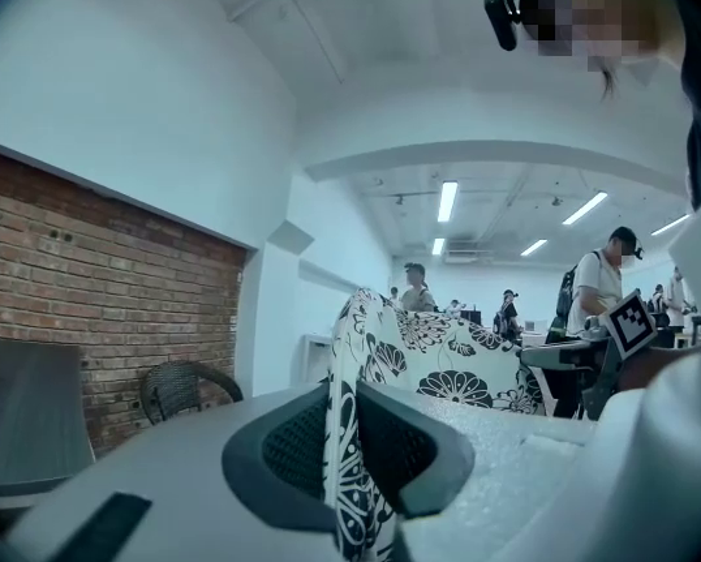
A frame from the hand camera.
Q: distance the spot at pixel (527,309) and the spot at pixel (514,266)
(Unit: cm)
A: 126.3
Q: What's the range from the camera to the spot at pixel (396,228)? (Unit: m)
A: 4.531
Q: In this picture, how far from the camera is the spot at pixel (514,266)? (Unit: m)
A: 4.671
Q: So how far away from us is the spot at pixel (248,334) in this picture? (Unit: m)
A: 1.265
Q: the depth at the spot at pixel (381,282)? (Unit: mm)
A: 5012
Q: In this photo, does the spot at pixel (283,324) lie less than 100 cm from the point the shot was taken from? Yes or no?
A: No.
